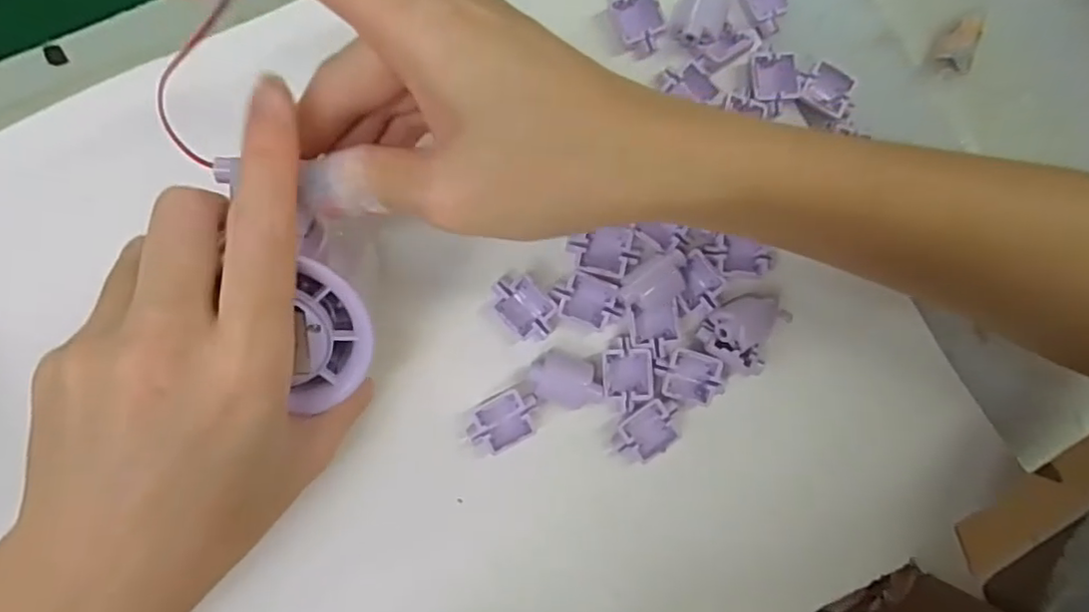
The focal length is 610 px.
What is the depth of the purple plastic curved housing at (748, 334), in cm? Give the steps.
Opposite edges: (775, 295), (720, 359)
Physical size ≈ 3.4 cm
Apparent size = √((775 − 720)² + (359 − 295)²) = 84 px
Distance from the camera = focal length × physical size / apparent size = 610 × 3.4 / 84 = 24.7 cm
